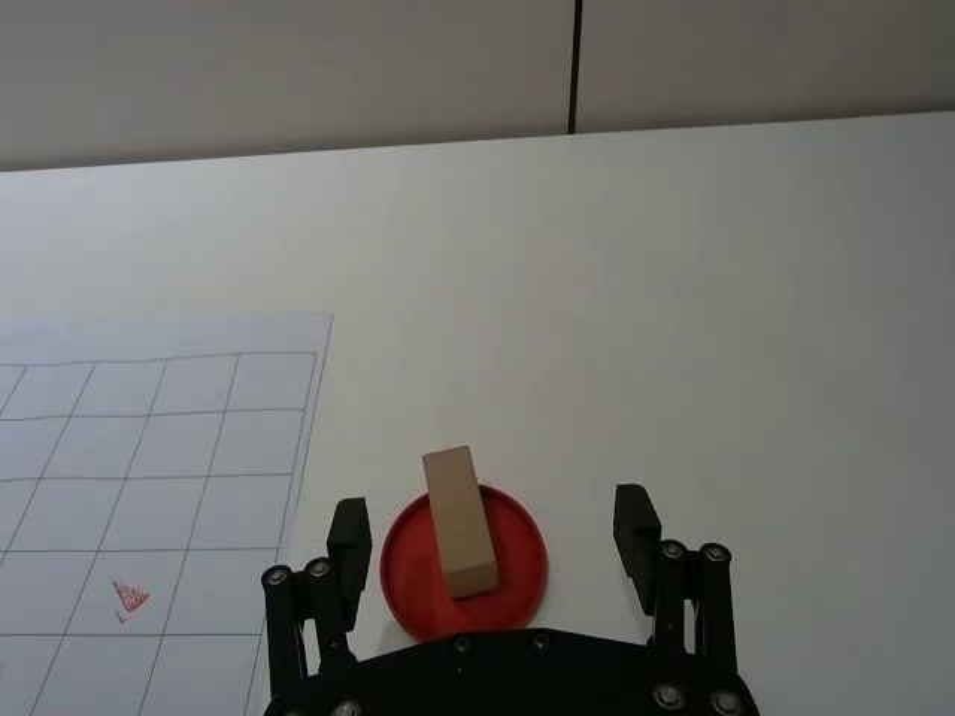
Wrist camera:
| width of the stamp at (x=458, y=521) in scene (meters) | 0.019 |
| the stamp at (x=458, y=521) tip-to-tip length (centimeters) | 5.7 |
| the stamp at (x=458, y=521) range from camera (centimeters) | 21.2 |
